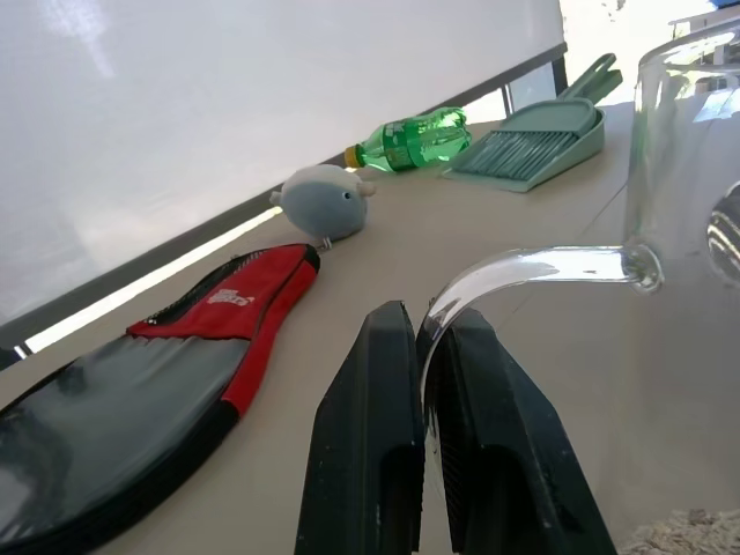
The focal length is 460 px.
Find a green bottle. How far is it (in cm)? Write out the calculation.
Pixel: (428, 139)
Edge pixels: (346, 162), (465, 128)
Span in the image = √((465 − 346)² + (162 − 128)²) = 124 px
Actual span ≈ 16.0 cm
Distance = focal length × actual span / span in the image = 460 × 16.0 / 124 = 59.4 cm
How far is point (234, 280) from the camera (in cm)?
36.7
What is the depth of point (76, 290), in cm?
59.2
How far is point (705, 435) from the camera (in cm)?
14.5
